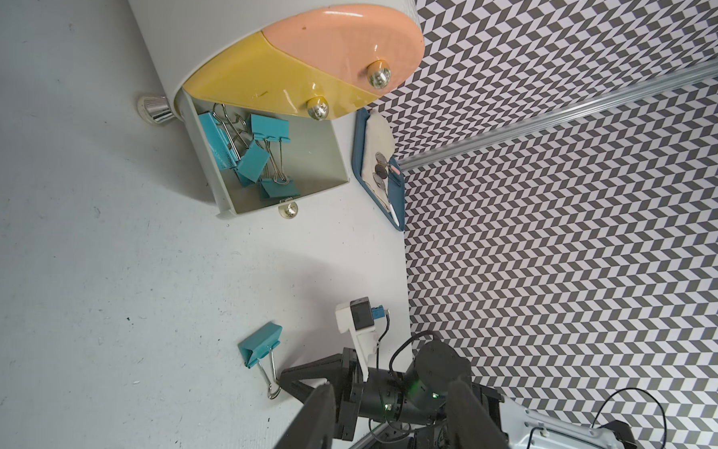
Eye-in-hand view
Compared with the surface at column 614, row 57, is the surface at column 101, row 207 closer to the camera? Write 1 for yes and 0 for no.
Answer:
1
Compared with the knobs located at column 378, row 73, is the surface at column 220, row 64 closer to the camera? Write 1 for yes and 0 for no.
Answer:
1
Compared with the surface at column 264, row 1, is the surface at column 203, row 279 closer to the camera? Write 1 for yes and 0 for no.
Answer:
0
Compared with the surface at column 596, row 44, is the surface at column 422, row 259 closer to the camera? Write 1 for yes and 0 for no.
Answer:
0
Distance, the knobs located at column 378, row 73 to the surface at column 422, row 259?
Answer:
28.8 inches.
Estimate, in the real 3D scene, the distance from the surface at column 614, row 57 to the surface at column 596, row 44.
Answer:
3.1 inches.
